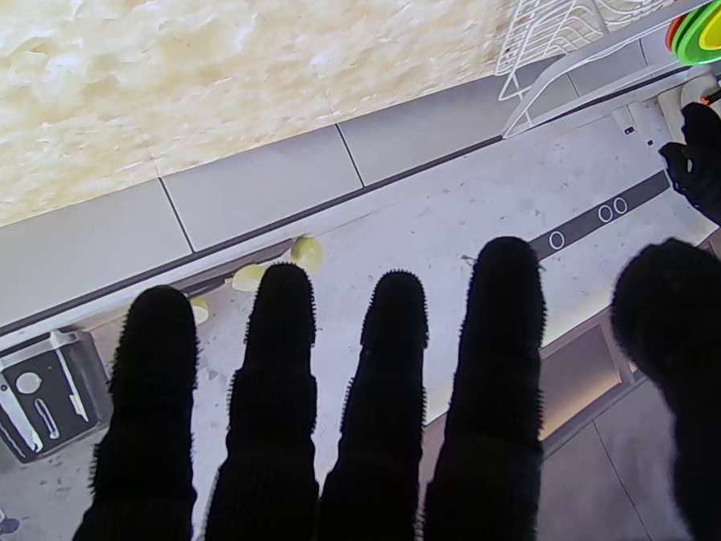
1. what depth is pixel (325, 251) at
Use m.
Maybe 0.56 metres.
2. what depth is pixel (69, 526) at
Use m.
Maybe 0.42 metres.
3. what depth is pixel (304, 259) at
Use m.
Maybe 0.55 metres.
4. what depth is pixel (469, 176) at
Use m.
Maybe 0.67 metres.
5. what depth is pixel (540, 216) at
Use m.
Maybe 0.72 metres.
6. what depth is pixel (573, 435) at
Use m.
Maybe 0.71 metres.
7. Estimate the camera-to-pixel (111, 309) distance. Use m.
Maybe 0.45 metres.
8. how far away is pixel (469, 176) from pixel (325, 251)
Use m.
Just about 0.26 metres.
